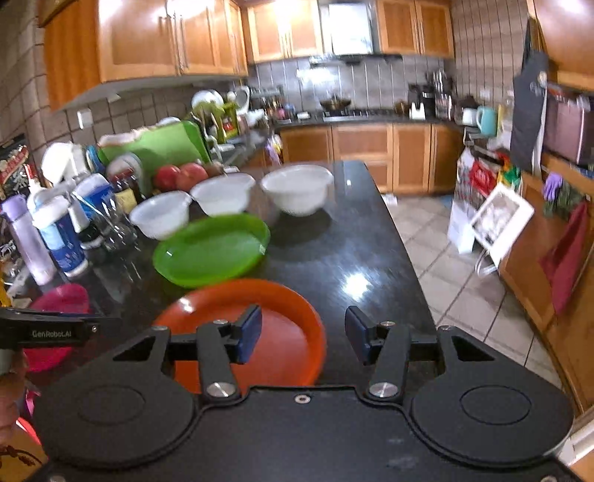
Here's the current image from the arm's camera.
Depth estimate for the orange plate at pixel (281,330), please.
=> 279 mm.
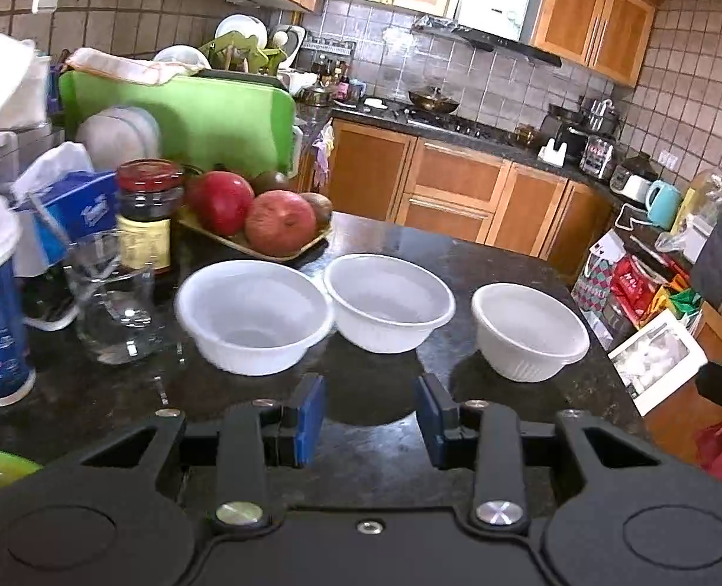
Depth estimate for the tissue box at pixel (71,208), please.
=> 344 mm.
